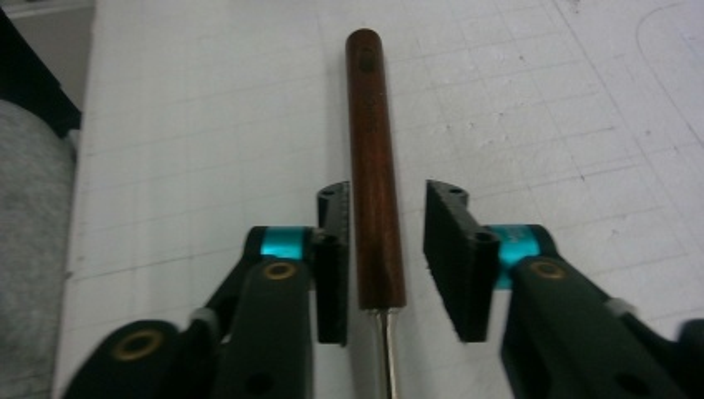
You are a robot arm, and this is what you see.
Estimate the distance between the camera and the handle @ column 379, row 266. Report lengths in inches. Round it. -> Approx. 5 inches
